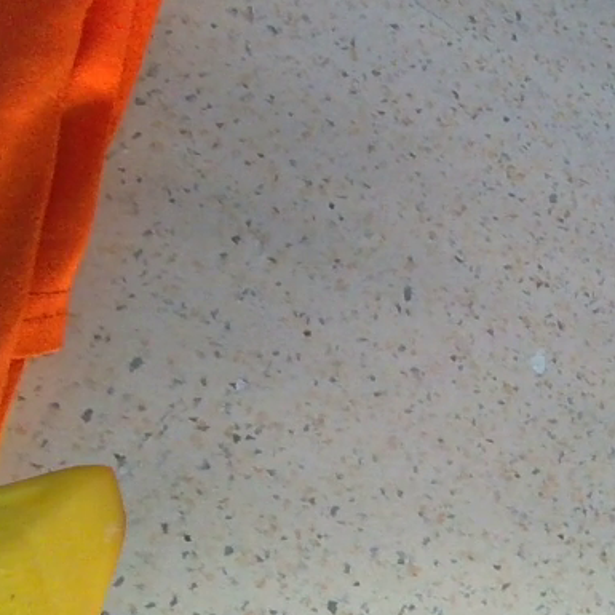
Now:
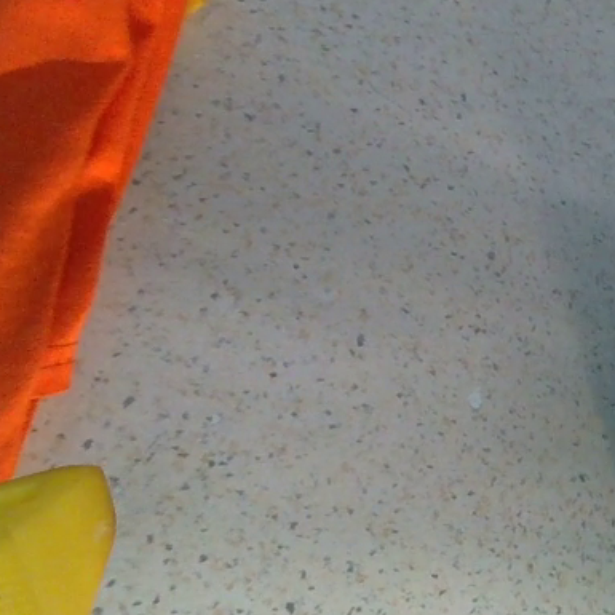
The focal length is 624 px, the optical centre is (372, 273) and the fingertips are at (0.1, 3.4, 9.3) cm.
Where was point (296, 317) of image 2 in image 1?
[332, 265]
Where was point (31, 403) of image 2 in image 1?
[13, 364]
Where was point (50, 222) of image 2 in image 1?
[30, 136]
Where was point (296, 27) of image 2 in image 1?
out of view
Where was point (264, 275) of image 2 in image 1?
[294, 216]
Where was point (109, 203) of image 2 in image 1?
[106, 122]
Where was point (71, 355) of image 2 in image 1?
[62, 305]
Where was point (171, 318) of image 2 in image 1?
[185, 265]
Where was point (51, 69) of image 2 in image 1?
out of view
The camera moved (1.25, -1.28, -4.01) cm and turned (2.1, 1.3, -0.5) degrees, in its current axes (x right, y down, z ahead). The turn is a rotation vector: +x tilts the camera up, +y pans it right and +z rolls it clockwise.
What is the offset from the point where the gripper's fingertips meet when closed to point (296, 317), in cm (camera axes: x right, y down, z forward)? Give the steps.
In image 1: (332, 265)
Lens distortion: small
Without the rotation = (332, 265) rotated by (-2.1, -1.3, 0.5) degrees = (318, 287)
Parallax in y = 287 − 317 = -30 px
Pixels from centre = 287 − 273 = 14 px
Depth = (focal length × move down − pixels from centre × move ahead) ÷ parallax = (624 × (-1.28) − 14 × (-4.01)) ÷ (-30) = (-798.72 − (-56.14)) ÷ (-30) = -742.58 ÷ (-30) = 24.8 cm
Right of the camera = (x − centre x) × depth ÷ focal length = (296 − 372) × 24.8 ÷ 624 = -3.0 cm
Down from the camera = (y − centre y) × depth ÷ focal length = (317 − 273) × 24.8 ÷ 624 = 1.7 cm
Offset = (right, down, depth) − fingertips = (-3.0, 1.7, 24.8) − (0.1, 3.4, 9.3) = (-3.1, -1.7, 15.5) cm
Between the fingers? no
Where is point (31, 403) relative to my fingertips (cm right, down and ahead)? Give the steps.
In image 1: (13, 364)
Lens distortion: small
Without the rotation = (13, 364) rotated by (-2.1, -1.3, 0.5) degrees = (-9, 386)
Parallax in x = -9 − 31 = -40 px
Pixels from centre = -9 − 372 = -381 px
Depth = (focal length × move right − pixels from centre × move ahead) ÷ parallax = (624 × 1.25 − (-381) × (-4.01)) ÷ (-40) = (780 − 1527.81) ÷ (-40) = -747.81 ÷ (-40) = 18.7 cm
Right of the camera = (x − centre x) × depth ÷ focal length = (31 − 372) × 18.7 ÷ 624 = -10.2 cm
Down from the camera = (y − centre y) × depth ÷ focal length = (403 − 273) × 18.7 ÷ 624 = 3.9 cm
Offset = (right, down, depth) − fingertips = (-10.2, 3.9, 18.7) − (0.1, 3.4, 9.3) = (-10.3, 0.5, 9.4) cm
Between the fingers? no
